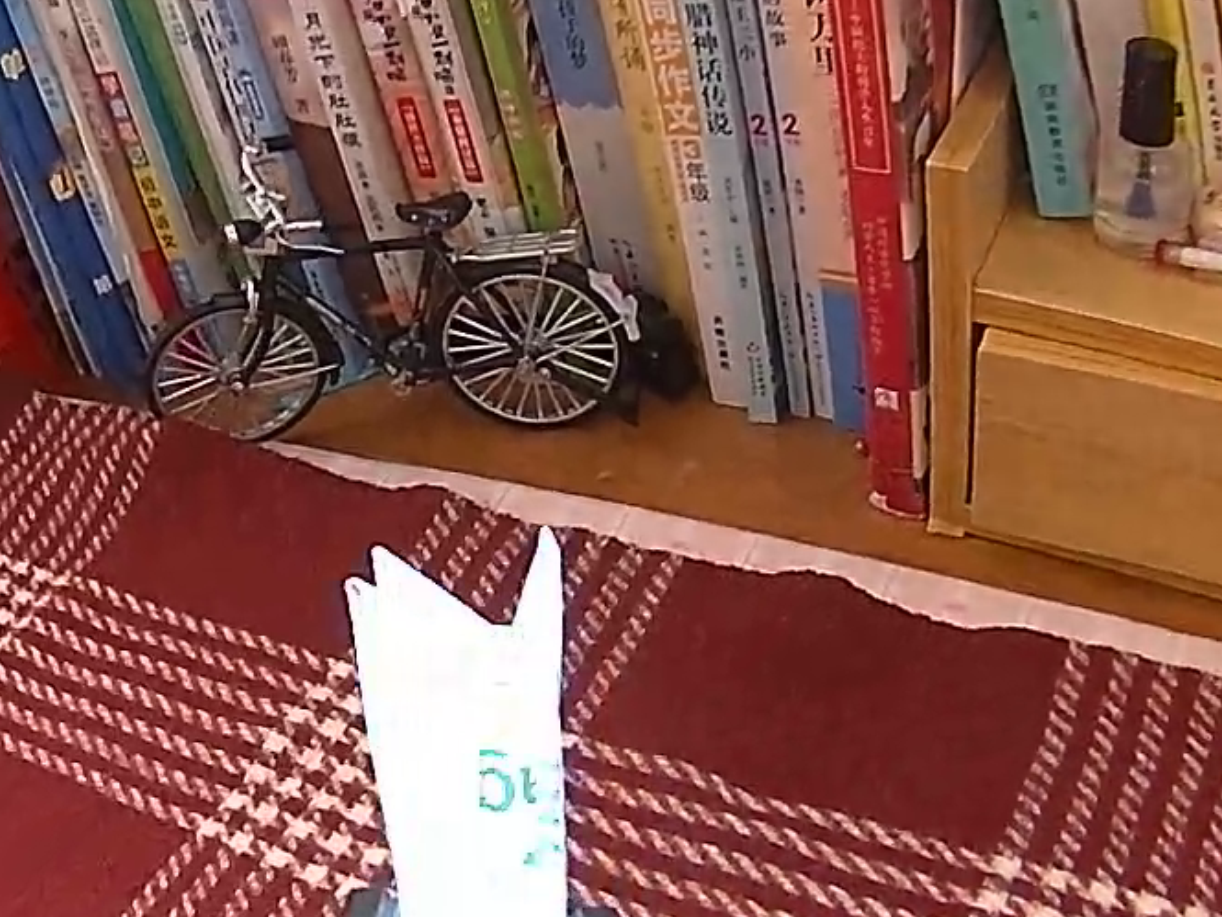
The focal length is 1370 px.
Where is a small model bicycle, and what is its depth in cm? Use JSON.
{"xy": [530, 339], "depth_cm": 46.6}
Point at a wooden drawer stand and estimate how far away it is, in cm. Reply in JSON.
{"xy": [1121, 412], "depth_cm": 33.9}
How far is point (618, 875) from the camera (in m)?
0.352
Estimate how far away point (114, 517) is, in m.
0.495
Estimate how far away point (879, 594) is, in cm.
39.8
